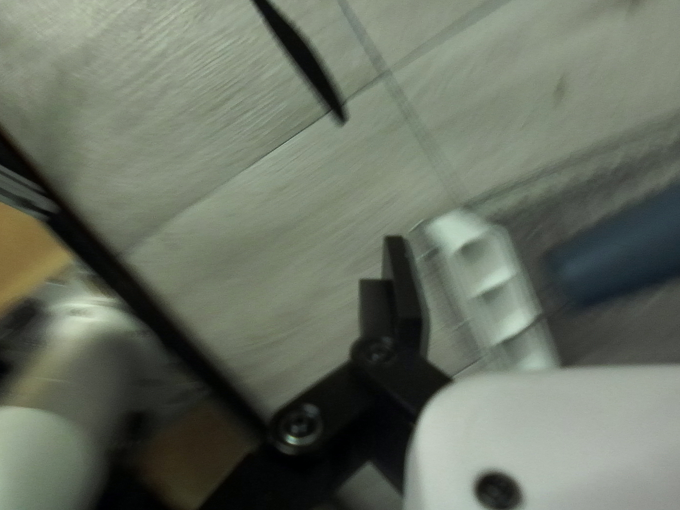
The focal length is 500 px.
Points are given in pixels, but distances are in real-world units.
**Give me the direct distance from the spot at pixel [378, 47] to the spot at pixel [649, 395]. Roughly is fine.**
43 cm.

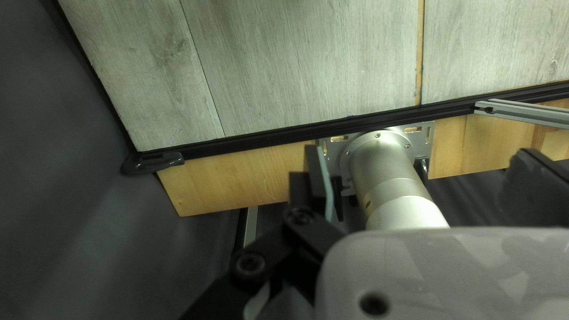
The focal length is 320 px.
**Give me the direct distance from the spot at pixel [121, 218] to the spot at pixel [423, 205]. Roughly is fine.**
43 cm.

